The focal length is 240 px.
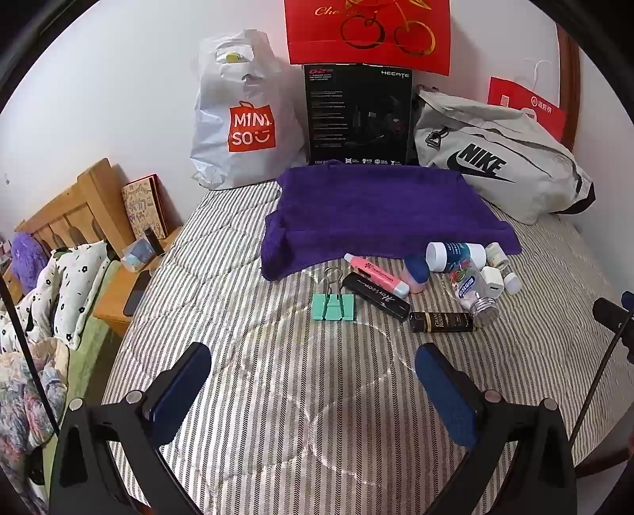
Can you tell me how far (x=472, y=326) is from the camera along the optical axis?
21.1 cm

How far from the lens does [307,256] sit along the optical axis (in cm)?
29.6

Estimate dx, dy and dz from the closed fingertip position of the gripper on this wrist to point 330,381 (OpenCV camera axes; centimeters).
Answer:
(1.5, 5.8, 6.9)

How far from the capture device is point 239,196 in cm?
44.1

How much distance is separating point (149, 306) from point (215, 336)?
0.406 feet

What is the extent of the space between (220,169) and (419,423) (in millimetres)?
505

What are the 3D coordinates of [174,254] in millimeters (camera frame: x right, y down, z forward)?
(-223, -34, 344)

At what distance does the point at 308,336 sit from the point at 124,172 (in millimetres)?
826

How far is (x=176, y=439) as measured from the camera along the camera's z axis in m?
0.160

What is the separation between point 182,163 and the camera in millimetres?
581

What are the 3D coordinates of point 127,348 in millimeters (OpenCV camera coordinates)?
(-232, 92, 228)

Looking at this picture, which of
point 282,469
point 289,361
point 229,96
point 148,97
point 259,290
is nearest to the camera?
point 282,469

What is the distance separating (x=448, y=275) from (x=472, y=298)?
2.53 inches

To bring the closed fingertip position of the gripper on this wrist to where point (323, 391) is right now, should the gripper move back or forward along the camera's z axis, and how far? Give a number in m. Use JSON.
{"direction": "forward", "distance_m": 0.063}

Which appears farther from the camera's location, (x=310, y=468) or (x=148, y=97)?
(x=148, y=97)

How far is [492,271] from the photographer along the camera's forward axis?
23.8 centimetres

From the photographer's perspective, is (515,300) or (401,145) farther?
(401,145)

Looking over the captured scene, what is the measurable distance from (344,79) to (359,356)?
463 millimetres

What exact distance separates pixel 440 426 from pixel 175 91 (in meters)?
0.816

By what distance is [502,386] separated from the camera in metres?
0.166

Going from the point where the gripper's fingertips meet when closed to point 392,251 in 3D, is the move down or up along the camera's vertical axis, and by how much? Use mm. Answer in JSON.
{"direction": "up", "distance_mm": 64}

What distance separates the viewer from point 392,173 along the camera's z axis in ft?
1.358

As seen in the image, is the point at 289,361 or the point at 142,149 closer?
the point at 289,361

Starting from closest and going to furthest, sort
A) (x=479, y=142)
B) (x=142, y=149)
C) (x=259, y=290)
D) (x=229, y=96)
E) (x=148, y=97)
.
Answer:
1. (x=259, y=290)
2. (x=229, y=96)
3. (x=479, y=142)
4. (x=148, y=97)
5. (x=142, y=149)

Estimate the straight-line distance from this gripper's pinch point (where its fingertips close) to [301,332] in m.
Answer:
0.109

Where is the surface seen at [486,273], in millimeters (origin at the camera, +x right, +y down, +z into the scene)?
(207, -2, 239)

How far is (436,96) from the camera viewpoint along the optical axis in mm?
336
